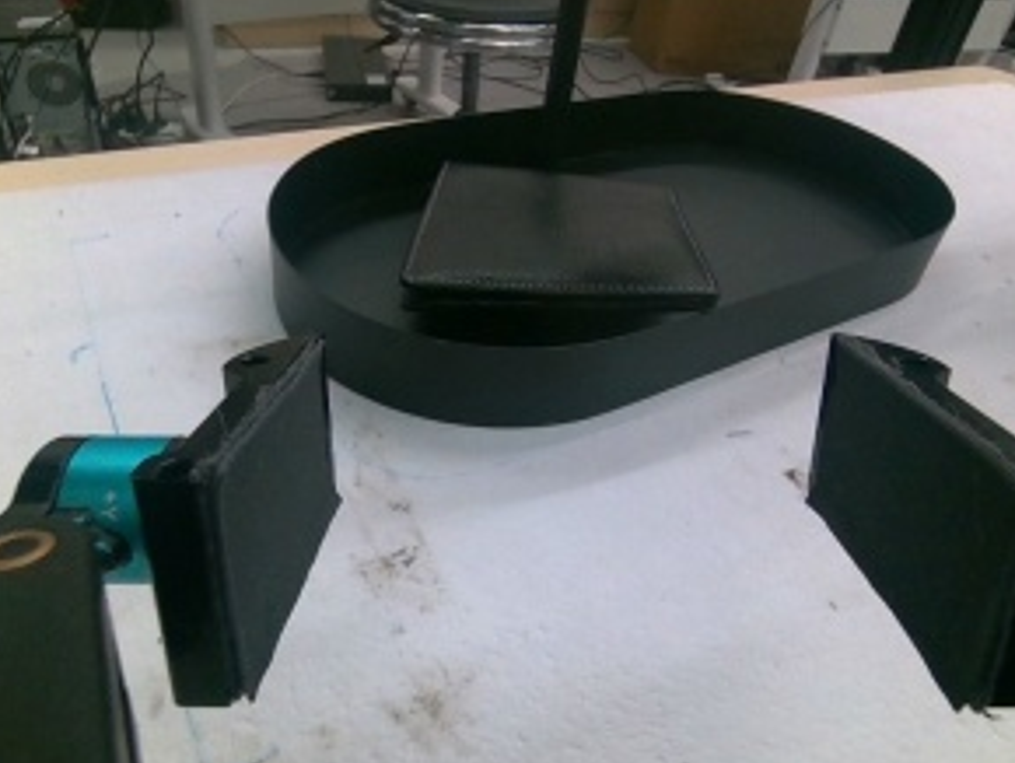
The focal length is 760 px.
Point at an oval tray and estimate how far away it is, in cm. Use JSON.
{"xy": [820, 211], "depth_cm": 36.6}
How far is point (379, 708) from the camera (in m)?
0.16
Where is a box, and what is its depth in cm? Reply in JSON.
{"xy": [722, 5], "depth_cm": 240.4}
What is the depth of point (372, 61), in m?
2.17
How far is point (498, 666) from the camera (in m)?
0.17
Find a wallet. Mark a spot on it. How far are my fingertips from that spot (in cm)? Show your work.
Where the fingertips would meet: at (572, 428), depth: about 11.4 cm
Wallet: at (537, 239), depth: about 25.8 cm
Ahead = object depth - fingertip depth = 25.8 - 11.4 = 14.4 cm
Right of the fingertips: about 0.0 cm
Down from the fingertips: about -5.5 cm
Distance = sqrt(ahead^2 + right^2 + down^2) = sqrt(14.4^2 + 0.0^2 + (-5.5)^2) = 15.4 cm
